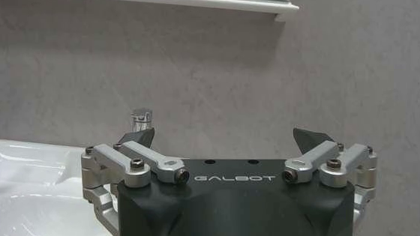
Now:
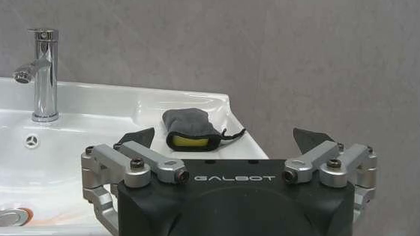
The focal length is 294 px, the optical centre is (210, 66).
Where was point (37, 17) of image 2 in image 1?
[132, 96]
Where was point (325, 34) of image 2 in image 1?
[414, 107]
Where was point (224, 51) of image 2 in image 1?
[304, 126]
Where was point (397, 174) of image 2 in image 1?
out of view
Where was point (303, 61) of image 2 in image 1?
[391, 135]
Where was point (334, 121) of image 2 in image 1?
out of view
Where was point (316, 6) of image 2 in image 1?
[401, 78]
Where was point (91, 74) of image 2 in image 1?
[176, 148]
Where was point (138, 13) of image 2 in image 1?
[220, 90]
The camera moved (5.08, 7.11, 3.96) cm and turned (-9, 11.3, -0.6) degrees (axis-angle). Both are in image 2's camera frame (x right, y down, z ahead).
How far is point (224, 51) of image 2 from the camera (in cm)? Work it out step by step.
Match in image 1: (304, 126)
Lens distortion: small
Corrected for the turn = (304, 126) rotated by (9, -11.3, 0.6) degrees = (242, 78)
Disparity in y = 78 − 51 = 27 px
Pixels from centre = 78 − 66 = 12 px
Depth = (focal length × move down − pixels from centre × move ahead) / disparity = (294 × 7.11 − 12 × 3.96) / 27 = (2090.34 − 47.52) / 27 = 2042.82 / 27 = 75.7 cm
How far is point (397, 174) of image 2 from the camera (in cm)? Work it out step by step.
Match in image 1: out of view, so can't triangulate
Depth ≈ 86.9 cm
